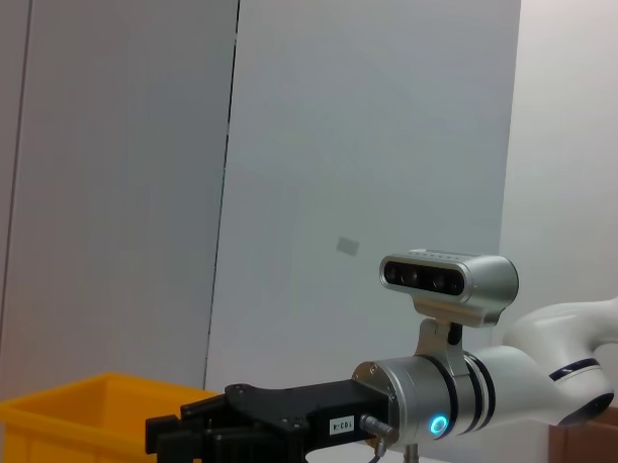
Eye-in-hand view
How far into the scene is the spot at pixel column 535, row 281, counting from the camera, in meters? 2.194 meters
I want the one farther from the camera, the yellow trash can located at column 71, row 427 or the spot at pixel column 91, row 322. The spot at pixel column 91, row 322
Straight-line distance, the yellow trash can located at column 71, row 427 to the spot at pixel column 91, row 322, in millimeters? 234 millimeters
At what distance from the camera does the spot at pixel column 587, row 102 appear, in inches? 80.7 inches
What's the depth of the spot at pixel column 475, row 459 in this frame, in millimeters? 812 millimeters
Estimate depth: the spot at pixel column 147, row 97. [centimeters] 72.2 centimeters
